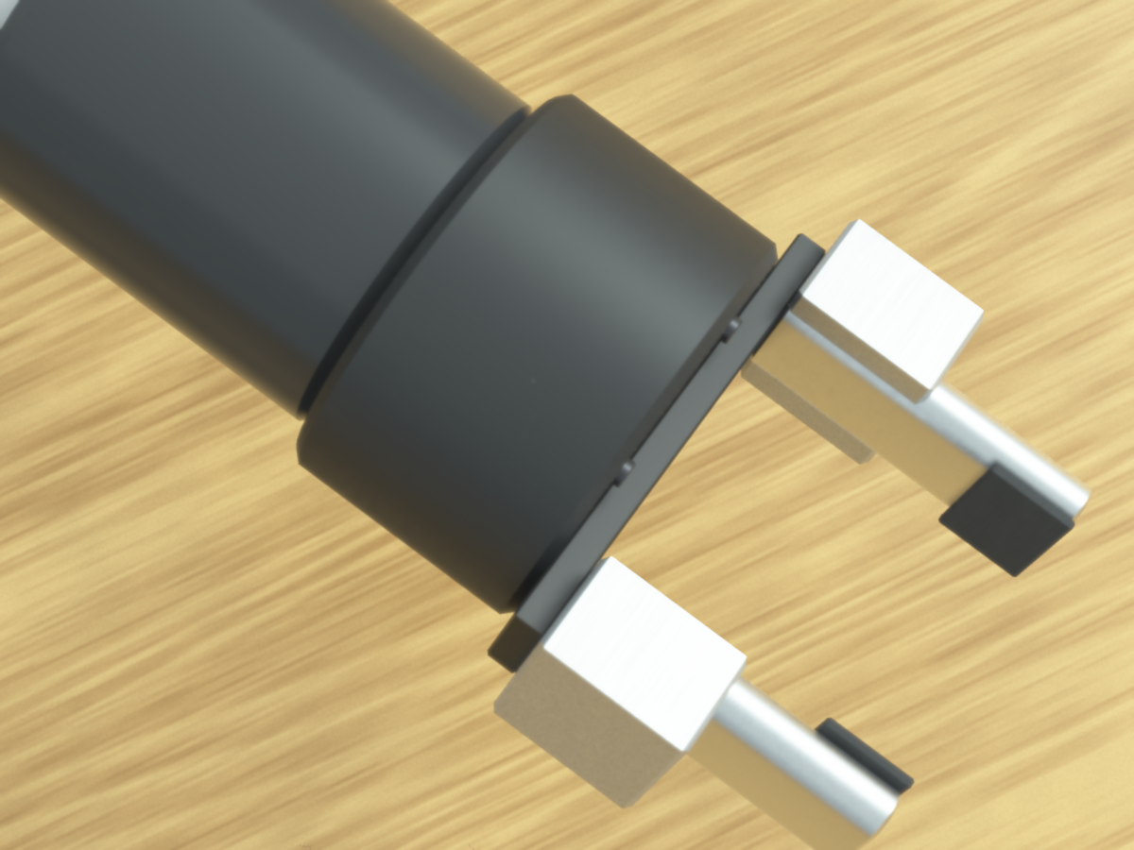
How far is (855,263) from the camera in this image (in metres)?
0.456

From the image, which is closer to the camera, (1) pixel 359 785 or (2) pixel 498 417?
(2) pixel 498 417

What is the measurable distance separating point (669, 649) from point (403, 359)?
62 mm

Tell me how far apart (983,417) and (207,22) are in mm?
147

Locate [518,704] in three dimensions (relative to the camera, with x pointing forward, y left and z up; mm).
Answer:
(433, 8, -46)

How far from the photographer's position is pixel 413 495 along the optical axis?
1.400ft

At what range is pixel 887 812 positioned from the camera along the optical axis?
421 millimetres

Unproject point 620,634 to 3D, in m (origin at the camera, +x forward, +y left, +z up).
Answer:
(0.416, -0.008, -0.033)

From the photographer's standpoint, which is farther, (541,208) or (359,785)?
(359,785)

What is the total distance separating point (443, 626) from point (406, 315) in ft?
0.871

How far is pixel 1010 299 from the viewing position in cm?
68.3

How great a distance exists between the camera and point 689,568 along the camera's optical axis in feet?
2.206

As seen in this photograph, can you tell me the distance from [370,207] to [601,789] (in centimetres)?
10.3

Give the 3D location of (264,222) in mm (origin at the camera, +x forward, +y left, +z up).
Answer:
(421, 48, 32)

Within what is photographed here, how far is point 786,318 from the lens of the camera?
0.457 m

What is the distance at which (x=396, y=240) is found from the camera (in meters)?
0.419

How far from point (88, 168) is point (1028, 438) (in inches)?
12.60

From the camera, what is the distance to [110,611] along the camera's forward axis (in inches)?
26.43

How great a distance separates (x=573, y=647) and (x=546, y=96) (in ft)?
0.995

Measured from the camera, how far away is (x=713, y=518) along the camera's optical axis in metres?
0.674

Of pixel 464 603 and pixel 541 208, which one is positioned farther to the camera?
pixel 464 603
